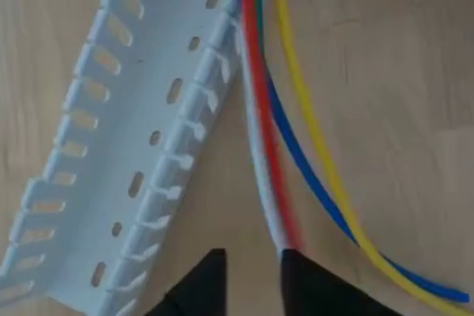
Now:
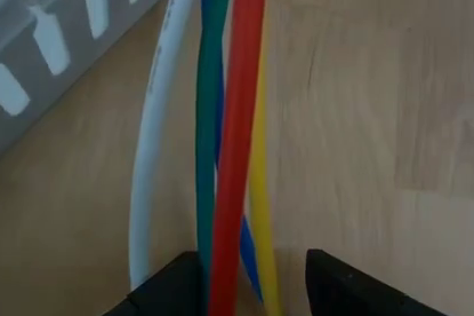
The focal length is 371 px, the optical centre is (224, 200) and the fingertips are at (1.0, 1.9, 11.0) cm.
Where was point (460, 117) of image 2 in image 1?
out of view
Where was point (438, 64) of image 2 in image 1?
[453, 25]
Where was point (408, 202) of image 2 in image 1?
[449, 140]
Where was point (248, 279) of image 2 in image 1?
[340, 228]
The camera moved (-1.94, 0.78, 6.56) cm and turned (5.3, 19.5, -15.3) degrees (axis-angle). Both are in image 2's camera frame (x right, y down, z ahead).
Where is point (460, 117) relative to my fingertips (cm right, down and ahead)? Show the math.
In image 1: out of view, so can't triangulate
Depth by eye ≈ 12.9 cm
Right of the camera = (x - centre x) · depth / focal length = (460 - 224) · 12.9 / 371 = 8.2 cm
Down from the camera = (y - centre y) · depth / focal length = (117 - 200) · 12.9 / 371 = -2.9 cm
From the fingertips = (right, down, depth) - fingertips = (8.2, -2.9, 12.9) - (1.0, 1.9, 11.0) = (7.2, -4.8, 1.9) cm
Between the fingers? no
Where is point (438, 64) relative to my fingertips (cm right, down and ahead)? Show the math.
In image 1: (453, 25)
Lens distortion: small
With the camera's turn undone = (453, 25) rotated by (-5.3, -19.5, 15.3) degrees = (327, 126)
Disparity in x = 327 - 438 = -111 px
Pixels from centre = 327 - 224 = 103 px
Depth = (focal length · move right - pixels from centre · move ahead) / disparity = (371 · (-1.94) - 103 · 6.56) / (-111) = (-719.74 - 675.68) / (-111) = -1395.42 / (-111) = 12.6 cm
Right of the camera = (x - centre x) · depth / focal length = (438 - 224) · 12.6 / 371 = 7.3 cm
Down from the camera = (y - centre y) · depth / focal length = (64 - 200) · 12.6 / 371 = -4.6 cm
From the fingertips = (right, down, depth) - fingertips = (7.3, -4.6, 12.6) - (1.0, 1.9, 11.0) = (6.3, -6.5, 1.6) cm
Between the fingers? no
